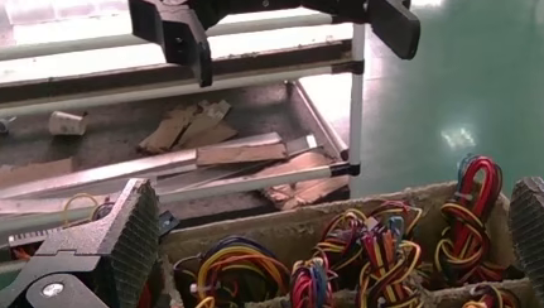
In this picture, how far from the camera is the metal rack at (71, 96)?
A) 0.60 m
B) 1.17 m
Answer: B
Which sits further from the lens, the point at (3, 222) or the point at (370, 124)?
A) the point at (3, 222)
B) the point at (370, 124)
Answer: B
Measured from the camera, is the point at (461, 279) farther than the point at (110, 24)?
A) No
B) Yes
Answer: A
